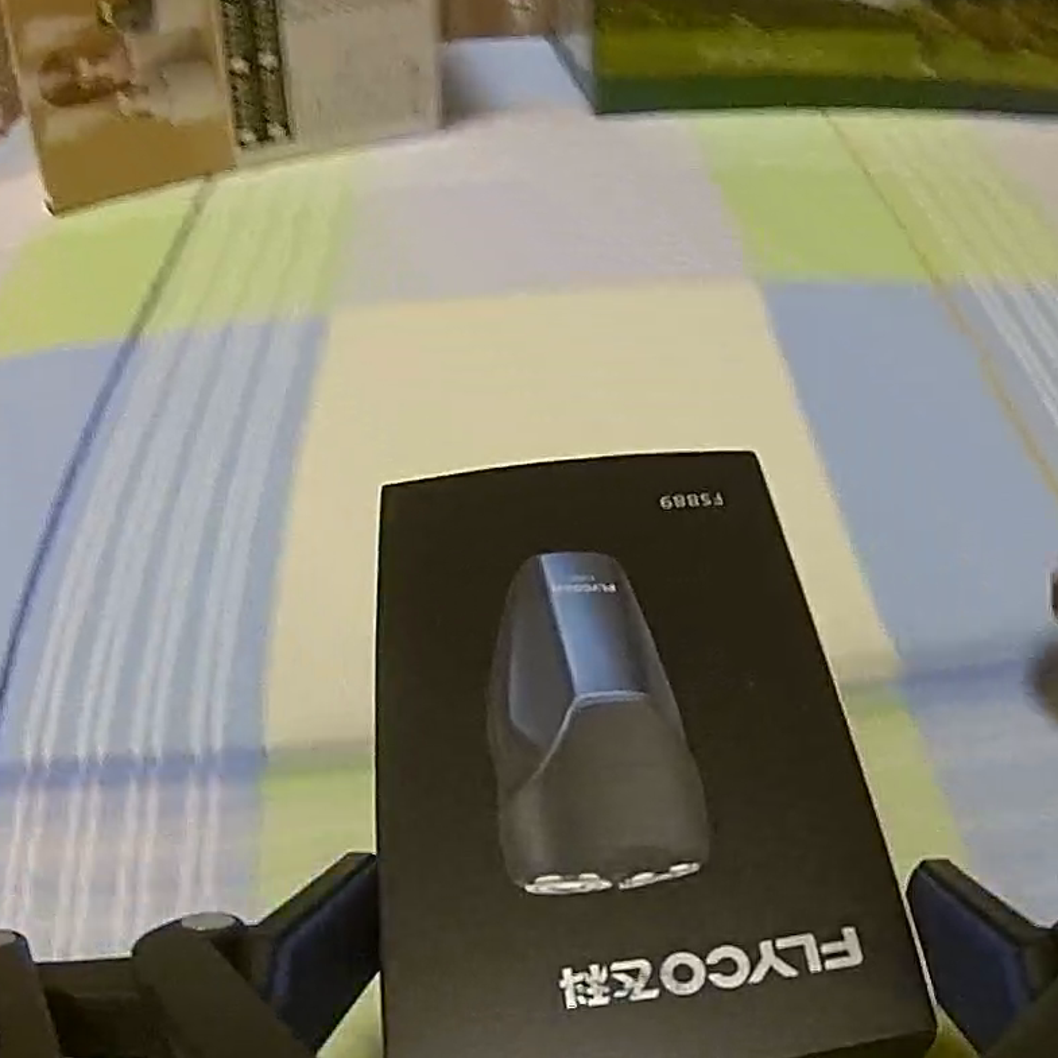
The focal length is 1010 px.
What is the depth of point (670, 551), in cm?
16.6
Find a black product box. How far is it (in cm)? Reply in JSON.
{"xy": [644, 927], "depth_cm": 12.4}
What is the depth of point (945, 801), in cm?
21.0
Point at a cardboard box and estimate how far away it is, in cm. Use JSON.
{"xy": [232, 8], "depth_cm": 32.1}
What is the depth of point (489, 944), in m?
0.12
